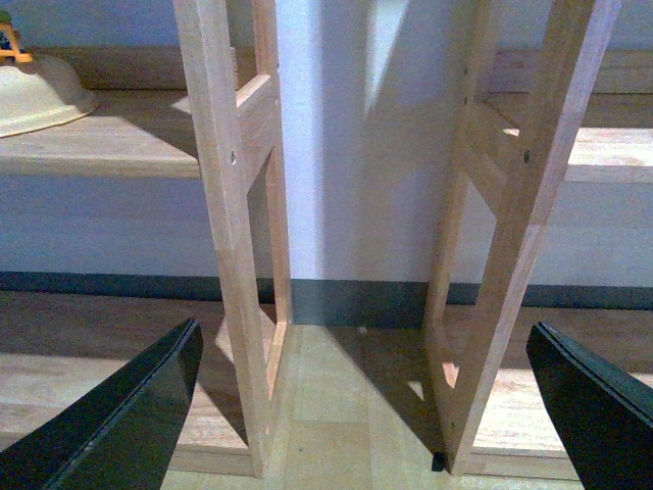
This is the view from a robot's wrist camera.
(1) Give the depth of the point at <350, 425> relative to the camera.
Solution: Close to 25.3 in.
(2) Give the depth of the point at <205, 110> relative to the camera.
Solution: Close to 11.6 in.
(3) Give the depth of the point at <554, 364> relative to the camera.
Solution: Close to 3.5 in.
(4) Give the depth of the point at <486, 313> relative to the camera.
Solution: Close to 17.3 in.
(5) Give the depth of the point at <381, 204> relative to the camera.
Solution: Close to 25.7 in.
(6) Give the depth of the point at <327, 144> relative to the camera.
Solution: Close to 23.7 in.
